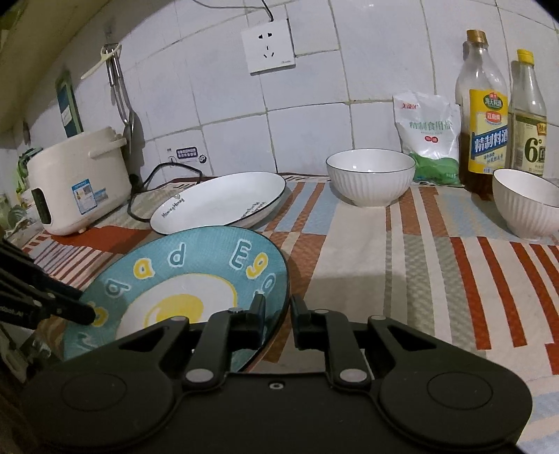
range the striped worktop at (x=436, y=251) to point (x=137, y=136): 68.4 centimetres
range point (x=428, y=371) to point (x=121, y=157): 69.6 centimetres
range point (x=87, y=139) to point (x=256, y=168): 39.0 centimetres
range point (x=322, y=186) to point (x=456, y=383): 38.2 centimetres
